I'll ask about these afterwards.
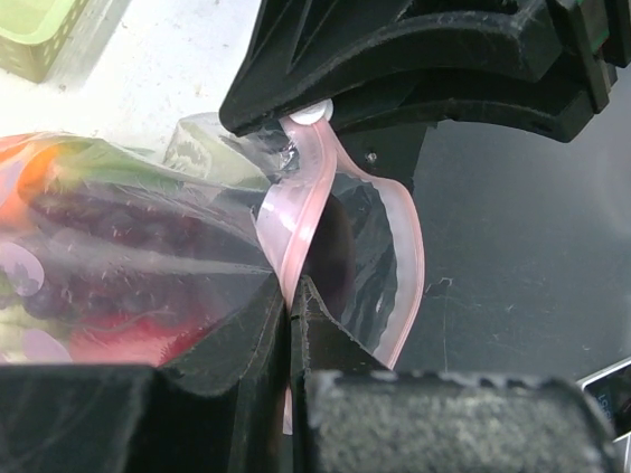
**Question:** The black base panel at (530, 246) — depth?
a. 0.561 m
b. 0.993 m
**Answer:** a. 0.561 m

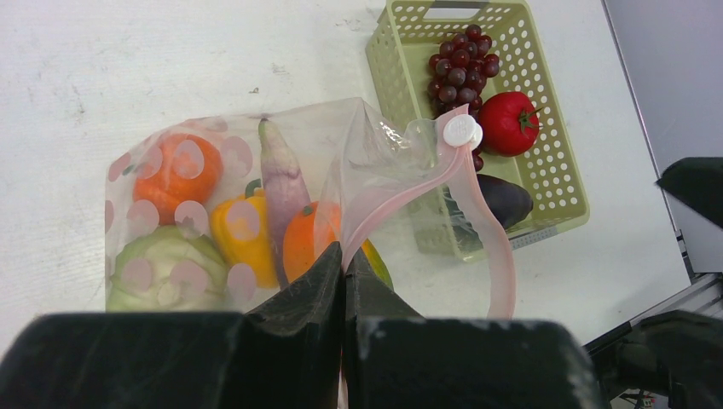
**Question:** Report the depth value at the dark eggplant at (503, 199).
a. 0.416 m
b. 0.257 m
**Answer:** a. 0.416 m

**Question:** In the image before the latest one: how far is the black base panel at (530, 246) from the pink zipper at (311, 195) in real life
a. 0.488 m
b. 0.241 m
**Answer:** a. 0.488 m

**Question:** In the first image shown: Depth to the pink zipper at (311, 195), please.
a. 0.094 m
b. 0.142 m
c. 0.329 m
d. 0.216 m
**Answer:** b. 0.142 m

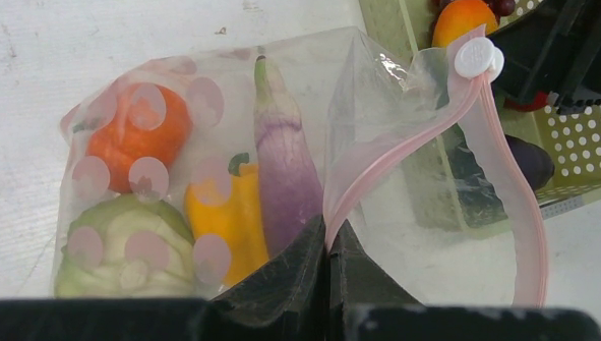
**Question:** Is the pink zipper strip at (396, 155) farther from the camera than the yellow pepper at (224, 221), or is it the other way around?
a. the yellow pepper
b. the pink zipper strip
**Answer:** a. the yellow pepper

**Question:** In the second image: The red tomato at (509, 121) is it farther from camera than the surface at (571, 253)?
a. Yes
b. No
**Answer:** b. No

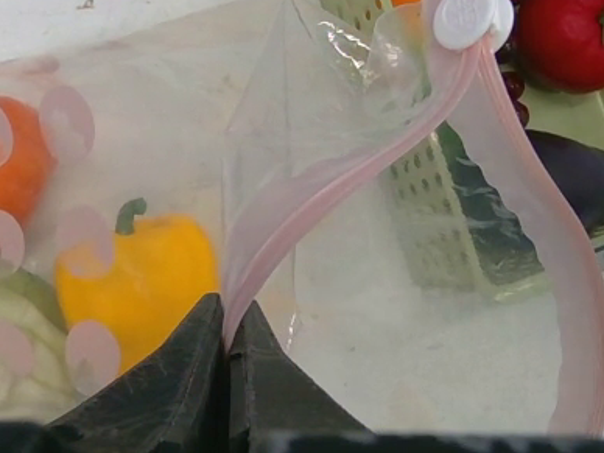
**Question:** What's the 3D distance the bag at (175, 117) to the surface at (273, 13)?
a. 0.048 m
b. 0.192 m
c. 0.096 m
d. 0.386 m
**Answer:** c. 0.096 m

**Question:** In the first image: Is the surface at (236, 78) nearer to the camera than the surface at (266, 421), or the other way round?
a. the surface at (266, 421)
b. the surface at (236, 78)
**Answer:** a. the surface at (266, 421)

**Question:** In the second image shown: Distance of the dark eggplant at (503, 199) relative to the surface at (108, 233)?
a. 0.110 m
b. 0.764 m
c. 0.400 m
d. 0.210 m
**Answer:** c. 0.400 m

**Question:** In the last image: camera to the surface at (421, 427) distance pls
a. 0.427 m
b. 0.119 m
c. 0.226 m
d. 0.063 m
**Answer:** a. 0.427 m

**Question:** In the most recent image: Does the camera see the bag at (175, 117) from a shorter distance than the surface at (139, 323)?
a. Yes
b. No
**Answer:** b. No

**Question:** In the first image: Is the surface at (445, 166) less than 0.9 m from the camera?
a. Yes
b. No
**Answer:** a. Yes

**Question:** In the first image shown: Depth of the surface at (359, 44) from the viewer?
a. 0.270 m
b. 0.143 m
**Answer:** b. 0.143 m

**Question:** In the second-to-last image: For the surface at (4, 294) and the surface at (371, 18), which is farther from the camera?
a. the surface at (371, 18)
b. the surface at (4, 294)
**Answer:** a. the surface at (371, 18)

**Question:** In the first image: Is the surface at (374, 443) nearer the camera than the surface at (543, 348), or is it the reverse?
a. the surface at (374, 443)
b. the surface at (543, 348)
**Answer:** a. the surface at (374, 443)

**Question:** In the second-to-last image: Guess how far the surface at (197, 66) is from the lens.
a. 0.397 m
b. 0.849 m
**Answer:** a. 0.397 m

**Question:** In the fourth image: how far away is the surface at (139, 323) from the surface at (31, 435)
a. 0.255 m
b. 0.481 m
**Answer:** a. 0.255 m

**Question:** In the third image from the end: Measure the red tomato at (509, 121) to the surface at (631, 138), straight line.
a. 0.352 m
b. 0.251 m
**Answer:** a. 0.352 m

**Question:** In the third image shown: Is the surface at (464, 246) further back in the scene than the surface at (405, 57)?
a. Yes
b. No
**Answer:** a. Yes

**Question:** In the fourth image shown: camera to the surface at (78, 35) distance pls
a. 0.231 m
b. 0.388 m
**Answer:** b. 0.388 m

